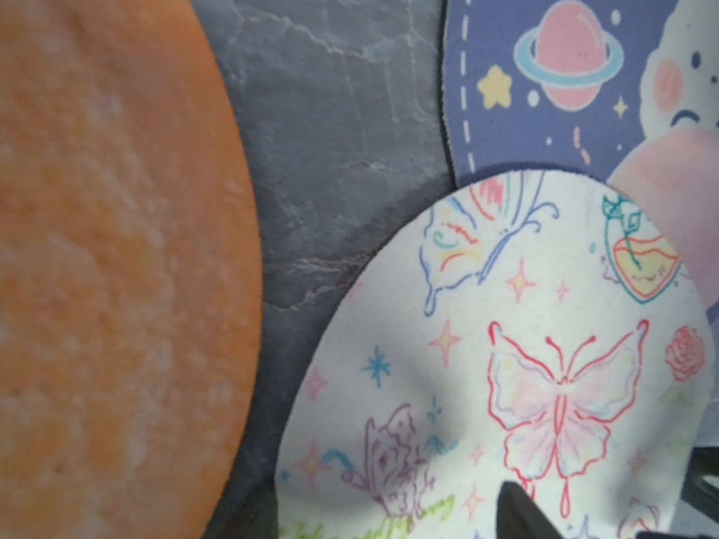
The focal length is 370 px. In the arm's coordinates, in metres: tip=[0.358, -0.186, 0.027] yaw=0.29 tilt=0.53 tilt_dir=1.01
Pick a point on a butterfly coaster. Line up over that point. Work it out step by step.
Butterfly coaster: pixel (507, 359)
Where the gripper would land: (362, 485)
Offset right in the image ≈ 0.047 m
Offset up in the image ≈ 0.029 m
Image right, in the arm's axes = (cos(yaw), sin(yaw)) = (cos(0.29), sin(0.29)) = (0.958, 0.286)
Image up, in the arm's axes = (-sin(yaw), cos(yaw)) = (-0.286, 0.958)
Move = offset right × image right + offset up × image up = 0.047 × (0.958, 0.286) + 0.029 × (-0.286, 0.958) = (0.037, 0.041) m
New position = tip + move = (0.358, -0.186) + (0.037, 0.041) = (0.395, -0.145) m
Distance to move = √(0.037² + 0.041²) = 0.055 m
Already lined up (within 0.02 m)? 0.055 ≥ 0.02, so no
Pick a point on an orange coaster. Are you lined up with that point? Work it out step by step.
Orange coaster: pixel (52, 242)
Where the gripper would land: (362, 485)
Offset right in the image ≈ -0.063 m
Offset up in the image ≈ 0.063 m
Image right, in the arm's axes = (cos(yaw), sin(yaw)) = (cos(0.29), sin(0.29)) = (0.958, 0.286)
Image up, in the arm's axes = (-sin(yaw), cos(yaw)) = (-0.286, 0.958)
Move = offset right × image right + offset up × image up = -0.063 × (0.958, 0.286) + 0.063 × (-0.286, 0.958) = (-0.078, 0.042) m
New position = tip + move = (0.358, -0.186) + (-0.078, 0.042) = (0.280, -0.144) m
Distance to move = √((-0.078)² + 0.042²) = 0.089 m
Lined up (within 0.02 m)? 0.089 ≥ 0.02, so no
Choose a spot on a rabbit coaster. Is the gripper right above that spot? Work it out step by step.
Rabbit coaster: pixel (639, 79)
Where the gripper would land: (362, 485)
Offset right in the image ≈ 0.095 m
Offset up in the image ≈ 0.112 m
Image right, in the arm's axes = (cos(yaw), sin(yaw)) = (cos(0.29), sin(0.29)) = (0.958, 0.286)
Image up, in the arm's axes = (-sin(yaw), cos(yaw)) = (-0.286, 0.958)
Move = offset right × image right + offset up × image up = 0.095 × (0.958, 0.286) + 0.112 × (-0.286, 0.958) = (0.059, 0.134) m
New position = tip + move = (0.358, -0.186) + (0.059, 0.134) = (0.417, -0.052) m
Distance to move = √(0.059² + 0.134²) = 0.146 m
Lined up (within 0.02 m)? 0.146 ≥ 0.02, so no
